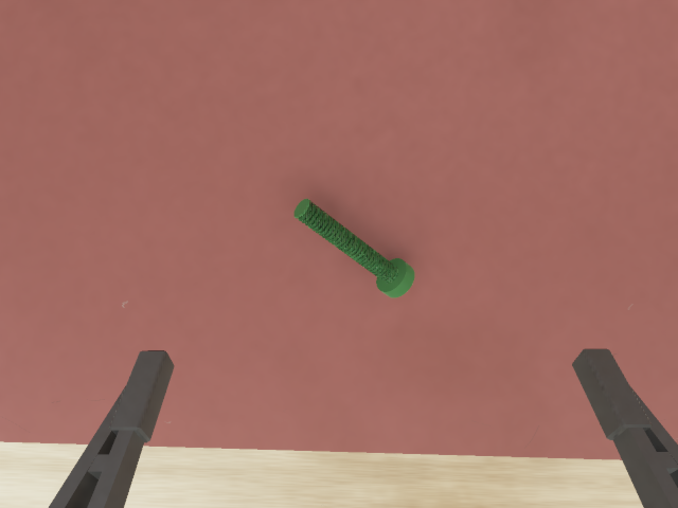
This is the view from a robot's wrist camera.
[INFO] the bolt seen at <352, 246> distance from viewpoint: 5.6 inches
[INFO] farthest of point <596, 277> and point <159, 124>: Point <596, 277>
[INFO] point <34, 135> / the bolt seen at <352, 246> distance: 4.2 inches
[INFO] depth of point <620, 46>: 4.1 inches
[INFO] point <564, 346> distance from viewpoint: 8.4 inches
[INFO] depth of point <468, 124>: 4.7 inches
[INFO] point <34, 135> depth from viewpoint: 4.8 inches
